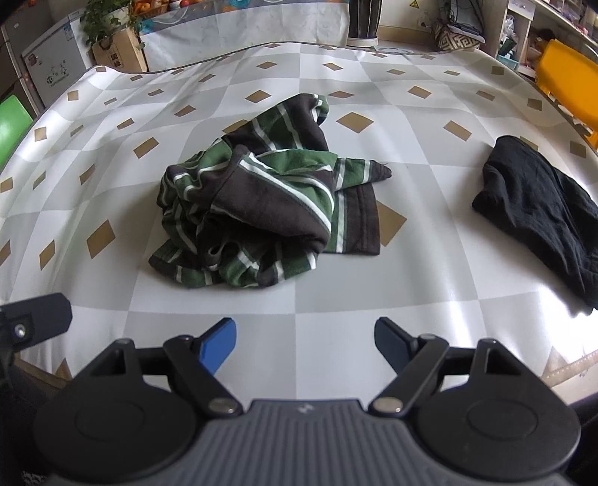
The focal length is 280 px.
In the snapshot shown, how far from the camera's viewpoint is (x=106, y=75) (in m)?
0.64

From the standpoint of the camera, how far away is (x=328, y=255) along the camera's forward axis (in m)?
0.26

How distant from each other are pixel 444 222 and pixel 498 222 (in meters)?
0.07

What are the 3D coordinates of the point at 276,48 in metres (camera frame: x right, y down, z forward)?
(-0.088, -0.636, 0.667)

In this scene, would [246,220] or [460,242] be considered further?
[460,242]

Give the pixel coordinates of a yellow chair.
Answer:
[567,78]

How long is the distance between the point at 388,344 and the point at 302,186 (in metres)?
0.16

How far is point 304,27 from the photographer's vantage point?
118.5 centimetres

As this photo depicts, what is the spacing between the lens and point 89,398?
0.05 m

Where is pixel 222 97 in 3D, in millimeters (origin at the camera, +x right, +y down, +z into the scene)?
(-184, -355, 524)

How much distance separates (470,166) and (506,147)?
0.08 m

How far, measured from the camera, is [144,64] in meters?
1.16

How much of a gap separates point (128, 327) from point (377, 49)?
1.79 m

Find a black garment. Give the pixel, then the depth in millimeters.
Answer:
(538,213), 254 millimeters

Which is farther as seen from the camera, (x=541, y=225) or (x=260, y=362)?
(x=541, y=225)

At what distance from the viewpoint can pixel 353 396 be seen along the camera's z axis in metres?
0.19

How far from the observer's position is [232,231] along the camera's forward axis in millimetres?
235

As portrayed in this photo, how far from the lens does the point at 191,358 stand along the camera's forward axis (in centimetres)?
7.7
